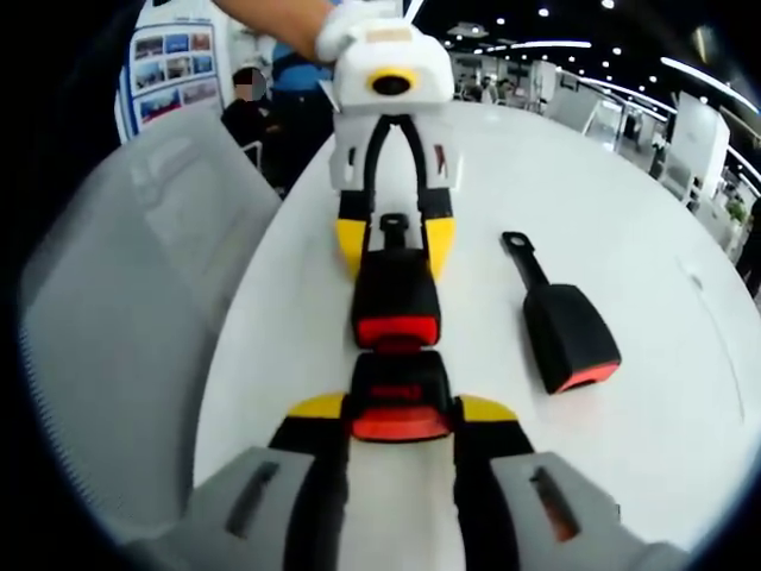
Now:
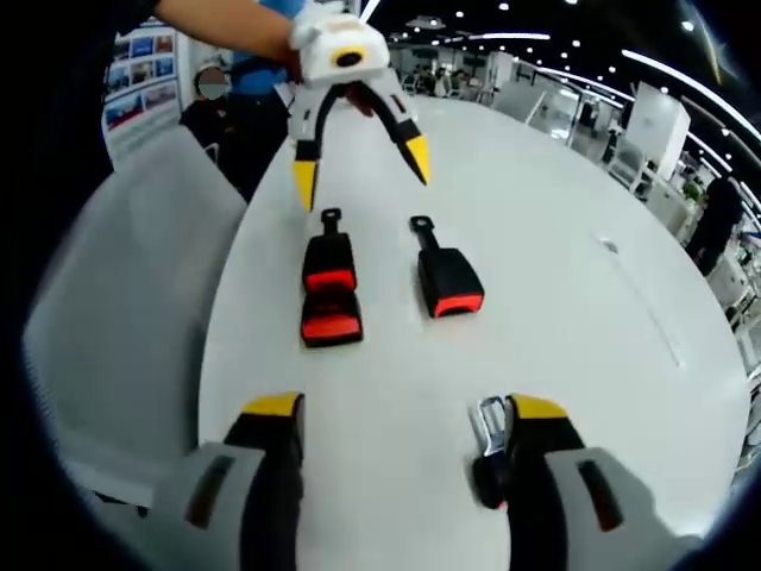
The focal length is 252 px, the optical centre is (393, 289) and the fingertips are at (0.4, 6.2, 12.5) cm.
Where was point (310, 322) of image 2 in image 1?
[367, 416]
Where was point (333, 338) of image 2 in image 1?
[403, 438]
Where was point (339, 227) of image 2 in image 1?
[407, 241]
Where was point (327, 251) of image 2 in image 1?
[391, 283]
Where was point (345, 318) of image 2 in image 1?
[422, 413]
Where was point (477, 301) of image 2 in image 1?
[612, 371]
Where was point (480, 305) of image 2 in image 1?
[612, 373]
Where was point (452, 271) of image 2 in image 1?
[579, 325]
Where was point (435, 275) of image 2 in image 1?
[559, 331]
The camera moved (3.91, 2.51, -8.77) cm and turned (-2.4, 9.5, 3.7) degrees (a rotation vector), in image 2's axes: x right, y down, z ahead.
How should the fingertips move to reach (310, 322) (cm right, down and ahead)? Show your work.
Same point in image 1: (367, 416)
Lens distortion: small
Corrected for the turn = (367, 416) rotated by (2.4, -9.5, -3.7) degrees = (333, 409)
Parallax in y = 409 − 322 = 87 px
Pixels from centre = 409 − 289 = 120 px
Depth = (focal length × move down − pixels from centre × move ahead) ÷ parallax = (252 × 2.51 − 120 × (-8.77)) ÷ 87 = (632.52 − (-1052.4)) ÷ 87 = 1684.92 ÷ 87 = 19.4 cm
Right of the camera ≈ -6.6 cm
Down from the camera ≈ 2.7 cm
Offset = (right, down, depth) − fingertips = (-6.6, 2.7, 19.4) − (0.4, 6.2, 12.5) = (-7.0, -3.5, 6.9) cm
Between the fingers? no
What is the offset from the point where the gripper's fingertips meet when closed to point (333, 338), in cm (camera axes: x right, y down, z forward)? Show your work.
Same point in image 1: (403, 438)
Lens distortion: too large to triangulate
Estimated depth ≈ 19.3 cm
Right of the camera ≈ -4.8 cm
Down from the camera ≈ 3.9 cm
Offset = (right, down, depth) − fingertips = (-4.8, 3.9, 19.3) − (0.4, 6.2, 12.5) = (-5.2, -2.3, 6.8) cm
Between the fingers? no
